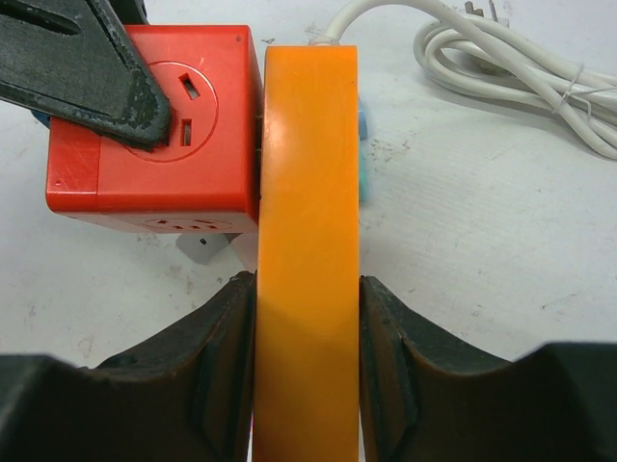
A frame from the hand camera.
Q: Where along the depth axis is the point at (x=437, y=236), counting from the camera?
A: 25.4 cm.
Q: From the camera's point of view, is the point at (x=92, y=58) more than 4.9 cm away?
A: Yes.
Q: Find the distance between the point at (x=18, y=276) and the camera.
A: 30.0 cm.
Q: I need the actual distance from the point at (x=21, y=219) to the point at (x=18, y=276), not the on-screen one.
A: 4.9 cm.
